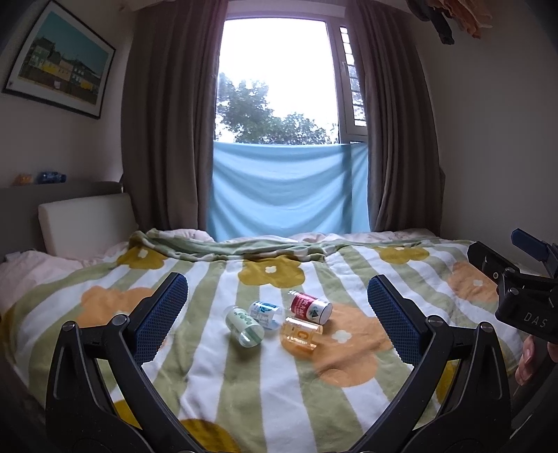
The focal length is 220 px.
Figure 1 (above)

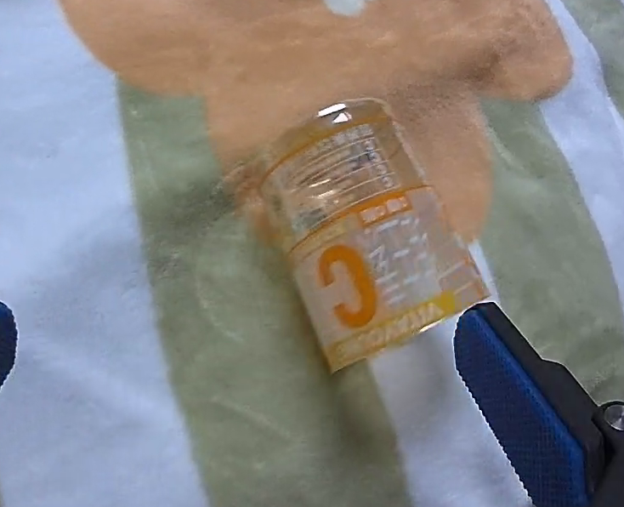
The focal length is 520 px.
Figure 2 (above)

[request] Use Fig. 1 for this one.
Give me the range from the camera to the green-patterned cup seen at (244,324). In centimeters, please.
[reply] approximately 43.6 cm
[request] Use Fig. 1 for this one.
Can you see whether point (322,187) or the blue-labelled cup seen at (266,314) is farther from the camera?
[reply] point (322,187)
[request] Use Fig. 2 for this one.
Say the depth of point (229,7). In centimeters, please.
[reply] approximately 22.7 cm
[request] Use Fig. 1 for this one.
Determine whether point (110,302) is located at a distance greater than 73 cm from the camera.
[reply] no
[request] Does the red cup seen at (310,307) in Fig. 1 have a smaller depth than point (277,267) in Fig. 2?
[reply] no
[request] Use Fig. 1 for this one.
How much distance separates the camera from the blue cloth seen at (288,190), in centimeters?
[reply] approximately 126.9 cm
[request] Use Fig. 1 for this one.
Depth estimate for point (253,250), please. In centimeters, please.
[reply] approximately 90.4 cm
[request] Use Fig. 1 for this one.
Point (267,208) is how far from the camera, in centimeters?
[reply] approximately 127.4 cm
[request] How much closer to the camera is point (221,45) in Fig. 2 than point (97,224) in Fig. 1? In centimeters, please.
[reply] 50.8 cm
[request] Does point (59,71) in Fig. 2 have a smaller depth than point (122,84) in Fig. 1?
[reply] yes
